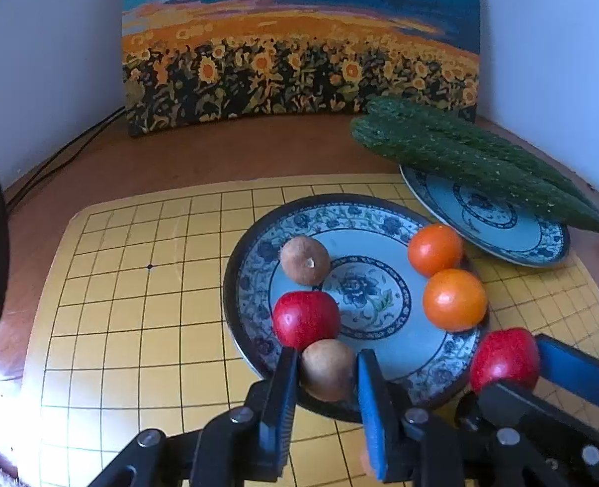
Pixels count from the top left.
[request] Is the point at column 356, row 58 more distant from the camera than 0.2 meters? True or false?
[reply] True
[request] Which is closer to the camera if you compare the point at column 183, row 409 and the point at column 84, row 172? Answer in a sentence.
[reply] The closer one is the point at column 183, row 409.
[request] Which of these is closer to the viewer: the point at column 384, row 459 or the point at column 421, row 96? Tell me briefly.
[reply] The point at column 384, row 459.
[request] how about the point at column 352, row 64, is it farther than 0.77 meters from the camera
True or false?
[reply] False
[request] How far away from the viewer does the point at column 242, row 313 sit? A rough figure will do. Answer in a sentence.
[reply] The depth is 0.15 meters.
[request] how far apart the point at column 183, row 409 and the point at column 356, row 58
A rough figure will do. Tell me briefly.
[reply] Best guess: 0.39 meters.
